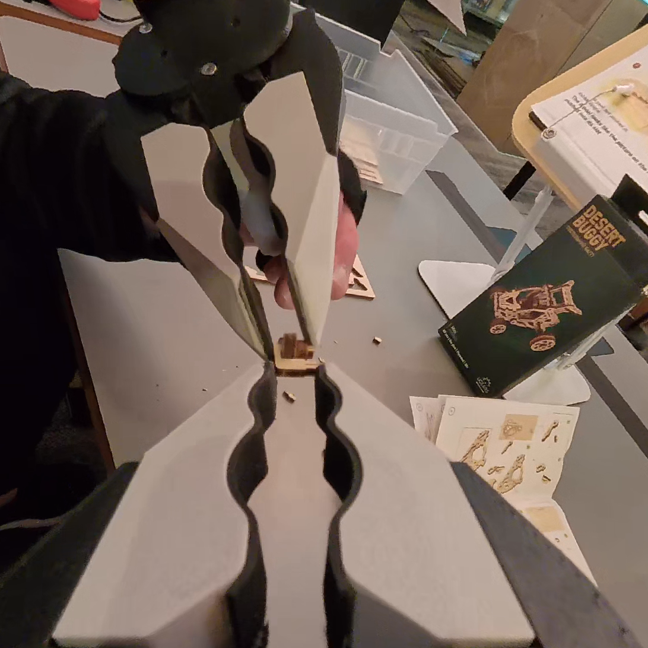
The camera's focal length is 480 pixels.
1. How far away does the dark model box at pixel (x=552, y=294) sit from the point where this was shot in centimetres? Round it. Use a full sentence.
From where the picture was taken, the dark model box at pixel (x=552, y=294) is about 45 cm away.
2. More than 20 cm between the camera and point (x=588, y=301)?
Yes
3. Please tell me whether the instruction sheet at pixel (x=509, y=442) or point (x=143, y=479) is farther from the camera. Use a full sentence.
Of the instruction sheet at pixel (x=509, y=442) and point (x=143, y=479), the one farther from the camera is the instruction sheet at pixel (x=509, y=442).
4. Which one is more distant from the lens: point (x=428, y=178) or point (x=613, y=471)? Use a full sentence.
Checking point (x=428, y=178) against point (x=613, y=471), the farther from the camera turns out to be point (x=428, y=178).
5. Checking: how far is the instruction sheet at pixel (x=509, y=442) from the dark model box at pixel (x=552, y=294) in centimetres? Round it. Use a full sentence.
The Euclidean distance from the instruction sheet at pixel (x=509, y=442) to the dark model box at pixel (x=552, y=294) measures 14 cm.
